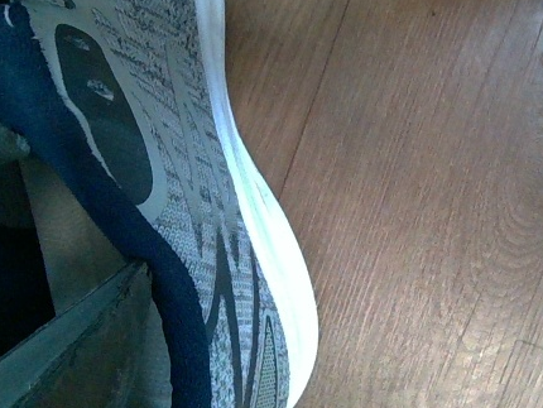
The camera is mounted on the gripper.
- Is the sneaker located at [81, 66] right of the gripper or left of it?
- Left.
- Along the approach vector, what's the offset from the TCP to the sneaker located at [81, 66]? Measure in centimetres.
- Around 1.8 cm.
